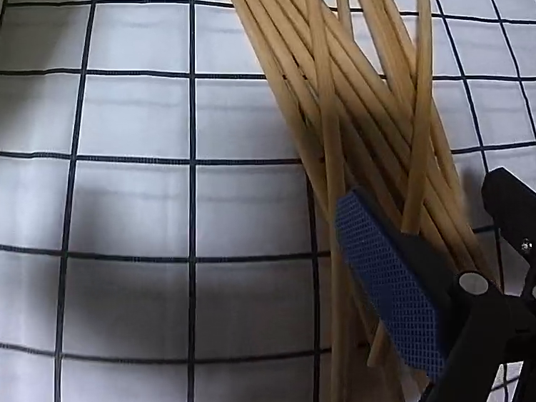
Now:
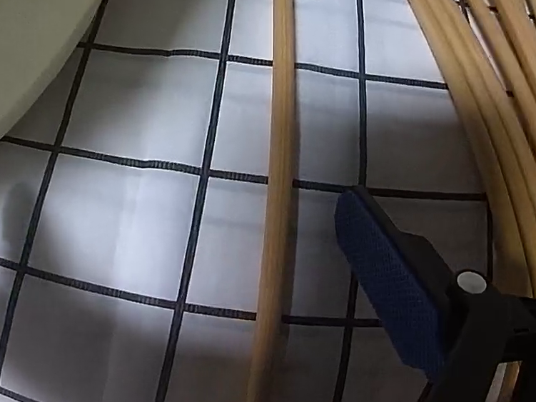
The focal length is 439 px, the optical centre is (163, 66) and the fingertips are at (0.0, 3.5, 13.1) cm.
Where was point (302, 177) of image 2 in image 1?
[149, 155]
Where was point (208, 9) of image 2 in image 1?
[75, 35]
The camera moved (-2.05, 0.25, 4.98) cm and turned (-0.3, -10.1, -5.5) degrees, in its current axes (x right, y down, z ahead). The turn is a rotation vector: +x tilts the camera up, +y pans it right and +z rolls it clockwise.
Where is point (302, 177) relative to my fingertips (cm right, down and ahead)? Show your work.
Match in image 1: (149, 155)
Lens distortion: too large to triangulate
Depth ~ 12.1 cm
Right of the camera ~ 4.1 cm
Down from the camera ~ 3.2 cm
From the fingertips = (right, down, depth) - fingertips = (4.1, 3.2, 12.1) - (0.0, 3.5, 13.1) = (4.1, -0.3, -1.0) cm
Between the fingers? maybe
